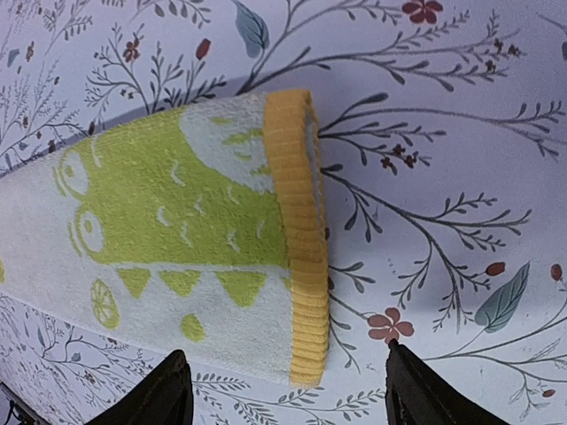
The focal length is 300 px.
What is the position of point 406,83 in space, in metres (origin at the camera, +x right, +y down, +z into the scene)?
(0.043, -0.045, 0.096)

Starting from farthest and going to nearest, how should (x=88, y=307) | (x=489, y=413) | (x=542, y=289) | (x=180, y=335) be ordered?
(x=88, y=307), (x=180, y=335), (x=542, y=289), (x=489, y=413)

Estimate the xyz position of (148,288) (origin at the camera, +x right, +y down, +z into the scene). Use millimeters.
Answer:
(-72, 41, 144)

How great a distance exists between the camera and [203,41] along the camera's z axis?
0.116 meters

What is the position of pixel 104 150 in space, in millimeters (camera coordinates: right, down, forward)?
(-89, -30, 130)

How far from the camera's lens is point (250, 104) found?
100 millimetres

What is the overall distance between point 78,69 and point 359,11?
0.165 meters

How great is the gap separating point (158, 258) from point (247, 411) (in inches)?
3.99

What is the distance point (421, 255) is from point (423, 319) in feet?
0.092

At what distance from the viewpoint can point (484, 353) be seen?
10.2cm

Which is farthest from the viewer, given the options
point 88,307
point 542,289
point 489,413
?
point 88,307

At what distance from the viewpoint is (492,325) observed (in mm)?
99

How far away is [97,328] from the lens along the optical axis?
0.553 feet

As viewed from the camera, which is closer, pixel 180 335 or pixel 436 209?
pixel 436 209

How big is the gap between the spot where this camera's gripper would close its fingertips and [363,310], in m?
0.040

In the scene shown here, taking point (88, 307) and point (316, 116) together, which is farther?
point (88, 307)

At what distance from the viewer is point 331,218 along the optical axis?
0.372ft

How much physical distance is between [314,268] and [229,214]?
40mm

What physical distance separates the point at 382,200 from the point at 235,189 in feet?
0.179

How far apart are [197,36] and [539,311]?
0.192 meters

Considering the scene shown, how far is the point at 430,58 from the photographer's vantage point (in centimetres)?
9.1

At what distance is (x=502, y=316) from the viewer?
9.7 centimetres

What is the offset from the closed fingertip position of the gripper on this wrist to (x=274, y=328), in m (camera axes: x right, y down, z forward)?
(-0.006, -0.003, 0.028)

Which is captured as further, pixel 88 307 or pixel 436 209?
pixel 88 307

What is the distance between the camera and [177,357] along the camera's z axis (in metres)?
0.084

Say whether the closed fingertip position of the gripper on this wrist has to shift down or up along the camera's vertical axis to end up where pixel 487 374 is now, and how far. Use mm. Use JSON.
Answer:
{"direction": "down", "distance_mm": 23}

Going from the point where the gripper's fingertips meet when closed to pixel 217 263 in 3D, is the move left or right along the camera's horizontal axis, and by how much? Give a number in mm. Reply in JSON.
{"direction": "left", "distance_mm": 30}
